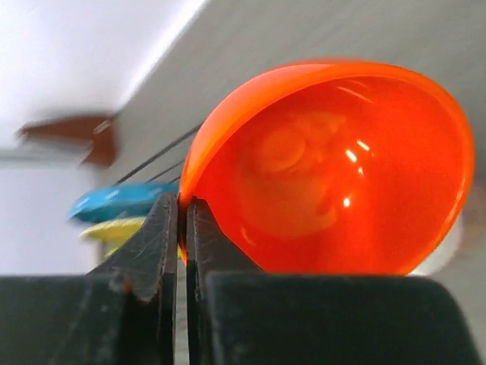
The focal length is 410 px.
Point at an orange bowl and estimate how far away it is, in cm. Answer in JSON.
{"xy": [329, 166], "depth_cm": 18.5}
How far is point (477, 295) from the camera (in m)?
0.322
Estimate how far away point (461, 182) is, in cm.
14.8
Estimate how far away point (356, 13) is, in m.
0.424
